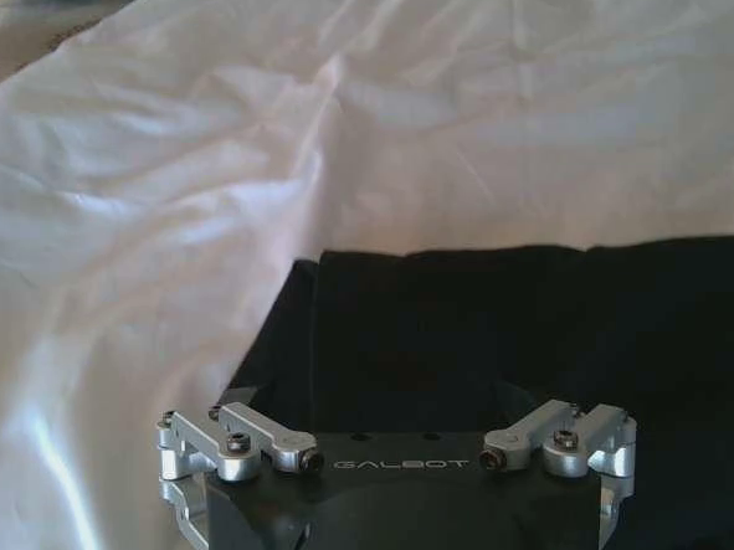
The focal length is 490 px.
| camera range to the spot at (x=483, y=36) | 48.1 centimetres |
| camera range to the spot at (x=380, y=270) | 24.1 centimetres |
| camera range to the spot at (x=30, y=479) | 19.8 centimetres |
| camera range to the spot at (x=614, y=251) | 24.6 centimetres |
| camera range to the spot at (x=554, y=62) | 42.6 centimetres |
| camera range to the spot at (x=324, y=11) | 58.4 centimetres |
